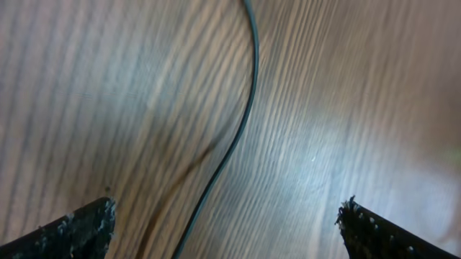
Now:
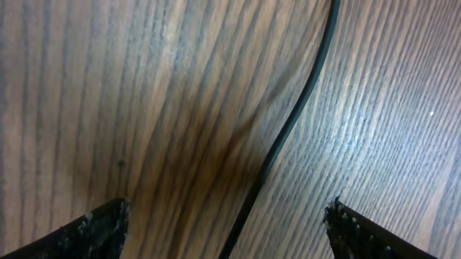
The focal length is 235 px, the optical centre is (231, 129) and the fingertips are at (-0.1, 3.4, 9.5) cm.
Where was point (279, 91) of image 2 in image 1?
[218, 143]
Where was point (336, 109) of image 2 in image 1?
[255, 155]
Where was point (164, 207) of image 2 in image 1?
[136, 222]
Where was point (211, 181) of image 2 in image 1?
[171, 202]
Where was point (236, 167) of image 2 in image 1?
[189, 192]
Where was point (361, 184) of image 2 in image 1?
[272, 205]
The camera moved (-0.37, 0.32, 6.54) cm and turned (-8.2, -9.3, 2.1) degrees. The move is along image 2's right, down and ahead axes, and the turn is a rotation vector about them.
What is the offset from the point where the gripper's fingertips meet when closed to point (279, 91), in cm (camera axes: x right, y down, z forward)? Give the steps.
Same point in image 1: (218, 143)
Lens distortion: small
Corrected for the turn = (218, 143) rotated by (8.2, 9.3, -2.1) degrees = (256, 109)
Disparity in x = 256 - 279 = -23 px
Pixels from centre = 256 - 231 = 25 px
Depth = (focal length * move right - pixels from centre * move ahead) / disparity = (235 * (-0.37) - 25 * 6.54) / (-23) = (-86.95 - 163.5) / (-23) = -250.45 / (-23) = 10.9 cm
Right of the camera = (x - centre x) * depth / focal length = (279 - 231) * 10.9 / 235 = 2.2 cm
Down from the camera = (y - centre y) * depth / focal length = (91 - 129) * 10.9 / 235 = -1.8 cm
From the fingertips = (right, down, depth) - fingertips = (2.2, -1.8, 10.9) - (-0.1, 3.4, 9.5) = (2.3, -5.2, 1.4) cm
Is that point where the fingertips would close? no
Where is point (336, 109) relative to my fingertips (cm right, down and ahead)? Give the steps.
Same point in image 1: (255, 155)
Lens distortion: small
Corrected for the turn = (255, 155) rotated by (8.2, 9.3, -2.1) degrees = (295, 120)
Disparity in x = 295 - 336 = -41 px
Pixels from centre = 295 - 231 = 64 px
Depth = (focal length * move right - pixels from centre * move ahead) / disparity = (235 * (-0.37) - 64 * 6.54) / (-41) = (-86.95 - 418.56) / (-41) = -505.51 / (-41) = 12.3 cm
Right of the camera = (x - centre x) * depth / focal length = (336 - 231) * 12.3 / 235 = 5.5 cm
Down from the camera = (y - centre y) * depth / focal length = (109 - 129) * 12.3 / 235 = -1.0 cm
From the fingertips = (right, down, depth) - fingertips = (5.5, -1.0, 12.3) - (-0.1, 3.4, 9.5) = (5.6, -4.4, 2.8) cm
Is that point where the fingertips would close? no
